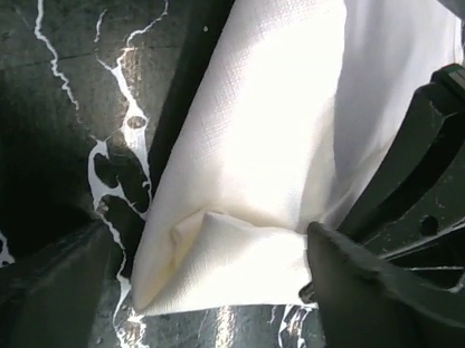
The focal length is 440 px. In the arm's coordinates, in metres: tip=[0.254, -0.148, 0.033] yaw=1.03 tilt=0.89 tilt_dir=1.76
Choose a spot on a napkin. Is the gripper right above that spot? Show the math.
Napkin: pixel (334, 34)
Going straight down, the gripper lands at: (166, 211)
Offset right in the picture: about 0.067 m
Offset up in the picture: about 0.065 m
Picture right, in the arm's axes = (cos(yaw), sin(yaw)) = (cos(1.03), sin(1.03)) = (0.515, 0.857)
Picture up, in the arm's axes = (-sin(yaw), cos(yaw)) = (-0.857, 0.515)
Move = offset right * picture right + offset up * picture up = 0.067 * (0.515, 0.857) + 0.065 * (-0.857, 0.515) = (-0.021, 0.091) m
Target = tip + move = (0.254, -0.148) + (-0.021, 0.091) = (0.233, -0.057) m
Distance to move = sqrt((-0.021)^2 + 0.091^2) = 0.093 m
Lined up (within 0.02 m)? 0.093 >= 0.02, so no
